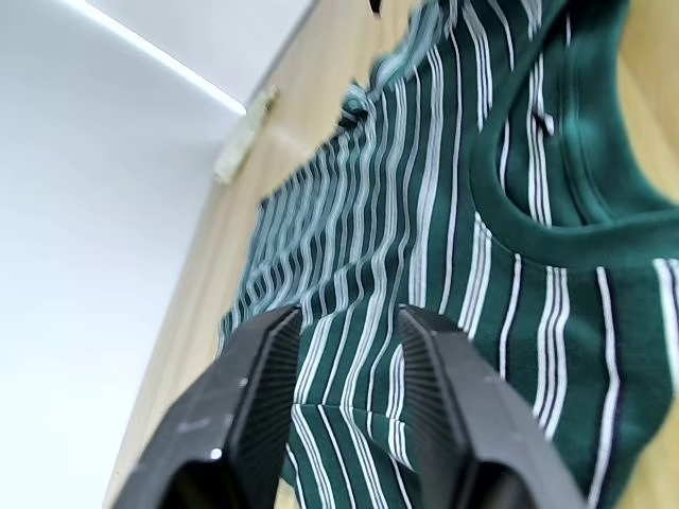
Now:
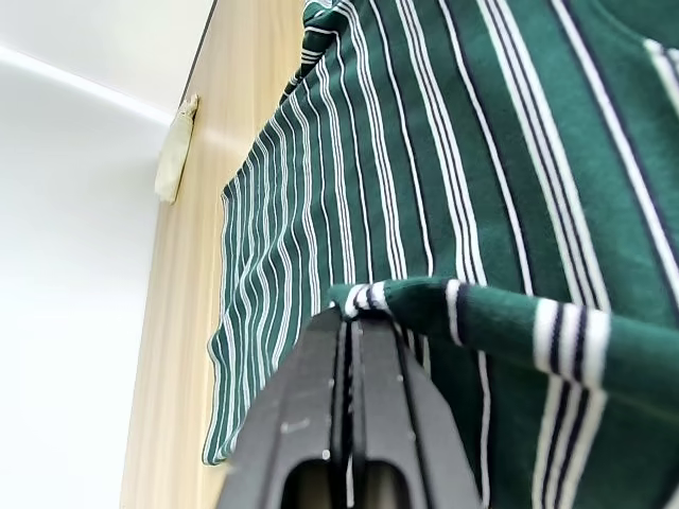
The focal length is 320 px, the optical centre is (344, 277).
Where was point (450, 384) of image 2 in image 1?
moved
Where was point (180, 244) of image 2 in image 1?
[232, 224]
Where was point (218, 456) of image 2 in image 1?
hidden
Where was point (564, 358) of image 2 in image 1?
moved
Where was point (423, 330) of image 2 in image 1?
on the gripper
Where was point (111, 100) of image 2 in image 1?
[192, 78]
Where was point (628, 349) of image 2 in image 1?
on the gripper
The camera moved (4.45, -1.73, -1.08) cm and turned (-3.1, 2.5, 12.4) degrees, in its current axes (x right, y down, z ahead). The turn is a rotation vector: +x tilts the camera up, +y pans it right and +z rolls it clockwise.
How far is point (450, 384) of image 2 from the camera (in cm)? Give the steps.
Match in image 1: it moved, so can't triangulate
Estimated depth ≈ 8.2 cm
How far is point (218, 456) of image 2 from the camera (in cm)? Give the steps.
Match in image 1: hidden, so can't triangulate
Estimated depth ≈ 24.2 cm
